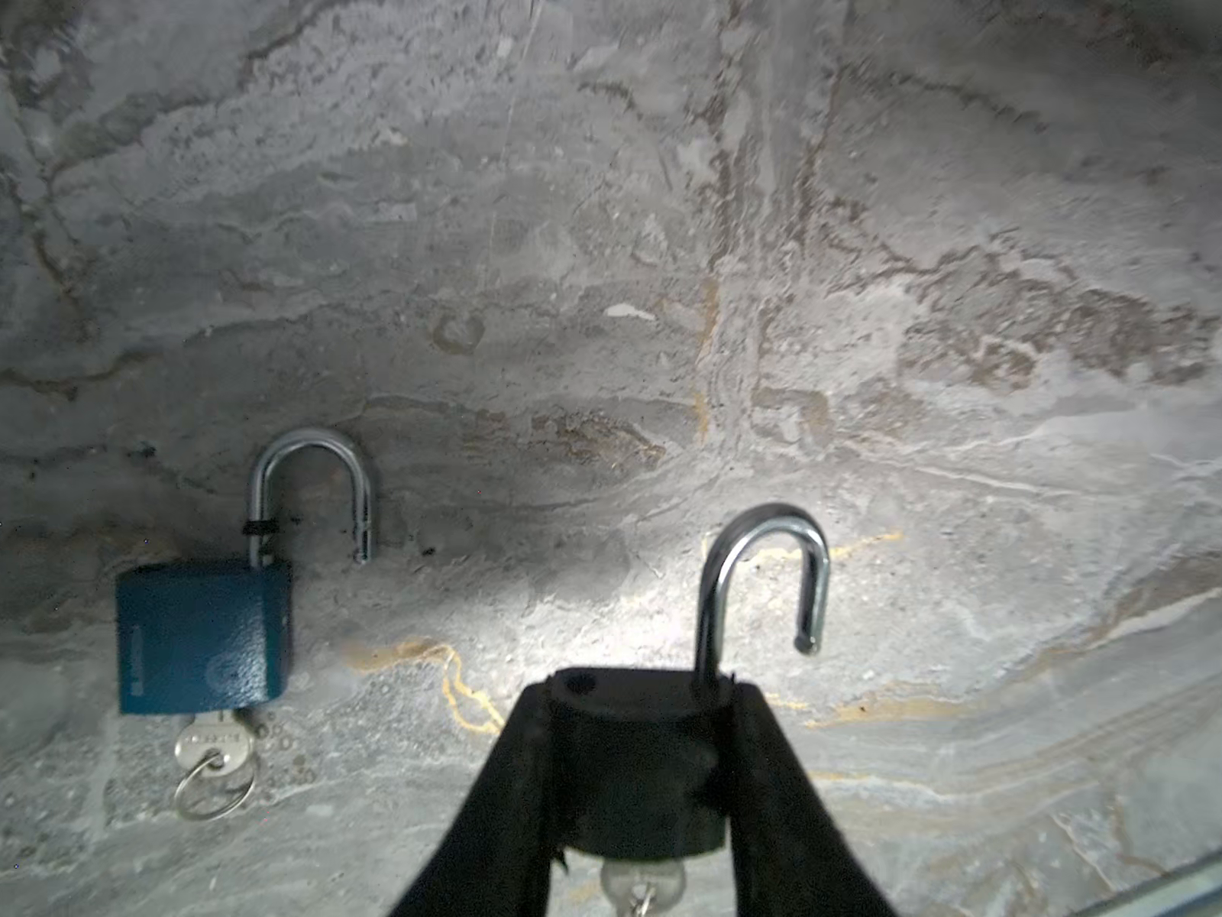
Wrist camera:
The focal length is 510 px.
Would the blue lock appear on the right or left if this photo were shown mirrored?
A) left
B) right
B
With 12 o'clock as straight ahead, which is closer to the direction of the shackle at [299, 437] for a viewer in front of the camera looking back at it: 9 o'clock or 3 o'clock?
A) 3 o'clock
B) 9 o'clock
A
